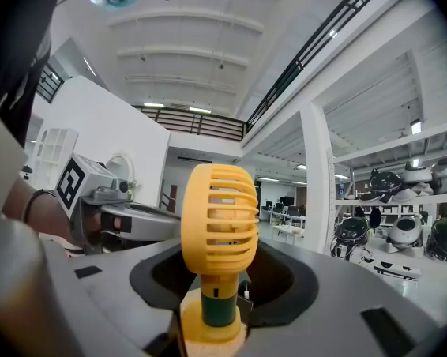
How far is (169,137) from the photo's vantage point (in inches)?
70.07

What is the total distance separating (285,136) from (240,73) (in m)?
3.667

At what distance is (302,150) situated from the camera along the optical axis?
9.708 feet

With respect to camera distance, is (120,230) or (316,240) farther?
(316,240)

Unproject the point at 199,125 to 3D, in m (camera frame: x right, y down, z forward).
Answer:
(-0.752, -1.647, 3.534)

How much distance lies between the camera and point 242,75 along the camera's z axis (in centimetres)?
403.1

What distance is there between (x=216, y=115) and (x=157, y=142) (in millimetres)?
2631

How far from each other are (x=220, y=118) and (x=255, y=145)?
5.782ft

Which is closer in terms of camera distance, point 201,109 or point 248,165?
point 248,165

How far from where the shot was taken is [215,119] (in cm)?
367.6

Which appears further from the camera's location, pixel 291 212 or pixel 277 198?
pixel 277 198

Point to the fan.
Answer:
(218,217)

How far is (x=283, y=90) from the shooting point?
201.8 centimetres

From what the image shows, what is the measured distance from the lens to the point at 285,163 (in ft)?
13.013

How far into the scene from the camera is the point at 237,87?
4.755 metres

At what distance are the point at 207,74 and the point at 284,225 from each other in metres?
6.253

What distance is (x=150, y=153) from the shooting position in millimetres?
1641

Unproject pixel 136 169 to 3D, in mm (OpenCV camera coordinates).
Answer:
(-1283, -141, 1546)
